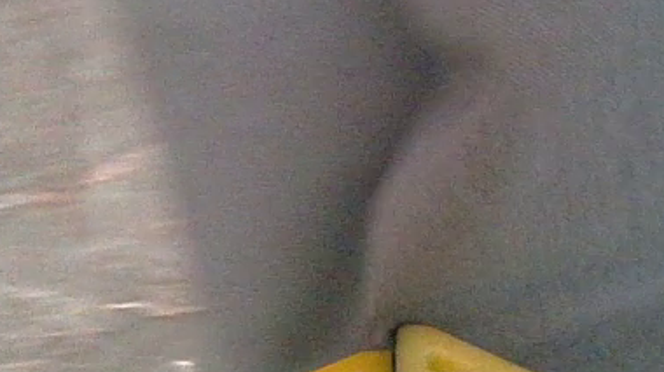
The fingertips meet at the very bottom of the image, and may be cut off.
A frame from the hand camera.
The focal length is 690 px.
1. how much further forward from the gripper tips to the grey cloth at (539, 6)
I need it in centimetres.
3.8 centimetres
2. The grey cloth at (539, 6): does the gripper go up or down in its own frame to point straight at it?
up
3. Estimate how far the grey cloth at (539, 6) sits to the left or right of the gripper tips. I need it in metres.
0.023 metres right
